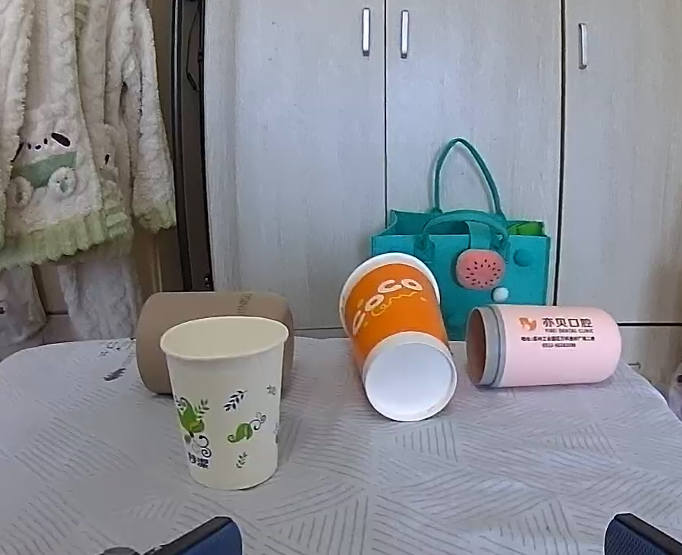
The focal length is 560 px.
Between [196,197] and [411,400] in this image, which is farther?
[196,197]

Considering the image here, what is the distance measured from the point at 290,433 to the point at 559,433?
172 millimetres

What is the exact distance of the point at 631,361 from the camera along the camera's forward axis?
3.736 ft

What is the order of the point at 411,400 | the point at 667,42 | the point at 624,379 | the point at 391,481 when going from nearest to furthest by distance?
the point at 391,481
the point at 411,400
the point at 624,379
the point at 667,42

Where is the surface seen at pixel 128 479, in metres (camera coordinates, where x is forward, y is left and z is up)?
(0.295, 0.126, -0.110)

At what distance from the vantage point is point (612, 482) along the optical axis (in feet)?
0.89

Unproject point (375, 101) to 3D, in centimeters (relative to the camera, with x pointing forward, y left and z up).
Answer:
(105.3, -5.8, 34.2)

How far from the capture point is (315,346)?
50.0 cm

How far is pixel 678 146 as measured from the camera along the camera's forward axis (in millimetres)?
1036

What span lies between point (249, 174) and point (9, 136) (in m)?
0.49

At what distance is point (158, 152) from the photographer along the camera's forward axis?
1.04 metres

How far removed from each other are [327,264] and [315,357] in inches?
25.81

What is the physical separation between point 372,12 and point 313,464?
0.95 m

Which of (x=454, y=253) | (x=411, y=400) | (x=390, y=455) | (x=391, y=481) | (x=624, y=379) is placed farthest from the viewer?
(x=454, y=253)

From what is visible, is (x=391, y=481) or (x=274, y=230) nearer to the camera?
(x=391, y=481)

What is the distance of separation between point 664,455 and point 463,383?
160 mm

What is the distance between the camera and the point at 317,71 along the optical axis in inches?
41.17

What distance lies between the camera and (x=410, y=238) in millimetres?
908

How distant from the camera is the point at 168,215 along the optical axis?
1.05 m

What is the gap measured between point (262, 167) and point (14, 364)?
0.69 m

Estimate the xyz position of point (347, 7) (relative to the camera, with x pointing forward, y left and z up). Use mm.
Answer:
(1017, 5, 532)

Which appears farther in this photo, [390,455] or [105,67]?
[105,67]

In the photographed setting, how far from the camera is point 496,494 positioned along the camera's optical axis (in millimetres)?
267
